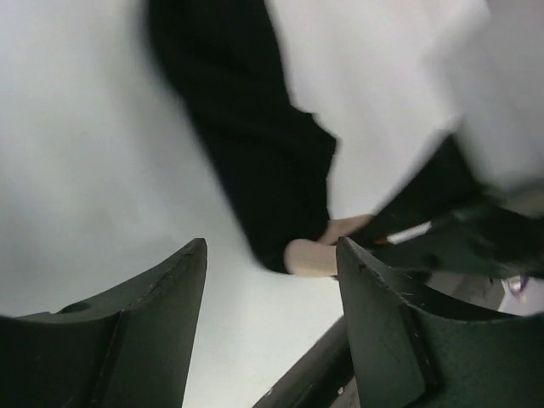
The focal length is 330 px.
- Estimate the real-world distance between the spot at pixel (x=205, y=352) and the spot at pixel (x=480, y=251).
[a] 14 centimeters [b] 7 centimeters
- a
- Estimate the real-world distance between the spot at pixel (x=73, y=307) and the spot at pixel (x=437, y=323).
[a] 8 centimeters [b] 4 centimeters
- a
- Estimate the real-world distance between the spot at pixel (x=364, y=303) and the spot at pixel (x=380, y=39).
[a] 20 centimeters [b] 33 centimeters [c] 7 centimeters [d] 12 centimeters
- b
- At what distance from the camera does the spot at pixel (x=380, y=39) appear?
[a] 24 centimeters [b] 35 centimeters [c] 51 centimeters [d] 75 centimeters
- b
